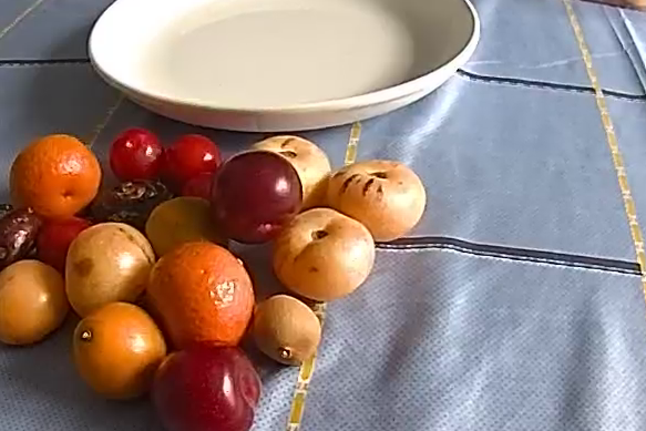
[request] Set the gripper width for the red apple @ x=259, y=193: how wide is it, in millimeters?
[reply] Probably around 40 mm.
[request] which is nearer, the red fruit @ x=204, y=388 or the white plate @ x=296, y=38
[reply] It looks like the red fruit is nearer.
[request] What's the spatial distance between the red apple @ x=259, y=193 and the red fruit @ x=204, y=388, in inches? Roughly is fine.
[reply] That's roughly 3 in.
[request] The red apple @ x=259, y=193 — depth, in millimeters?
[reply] It's about 282 mm away.
